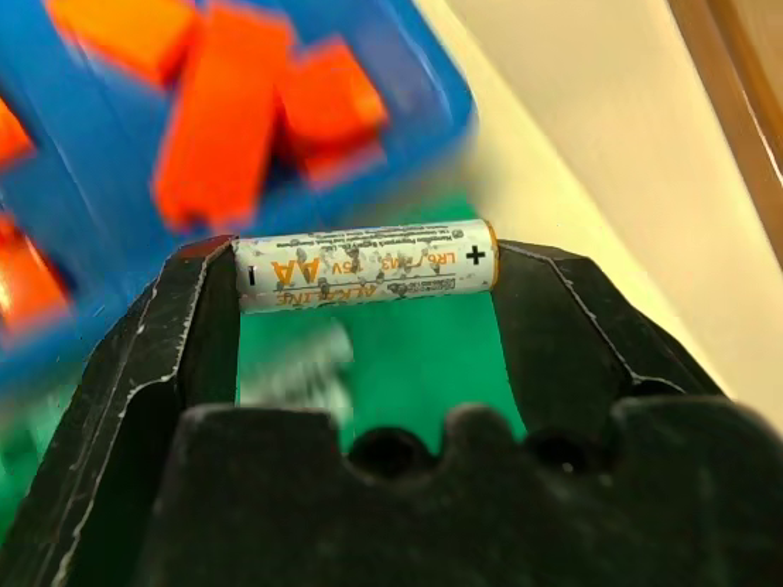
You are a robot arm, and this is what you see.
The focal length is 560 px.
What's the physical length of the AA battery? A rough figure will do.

About 5 centimeters.

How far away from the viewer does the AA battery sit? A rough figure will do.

About 10 centimeters.

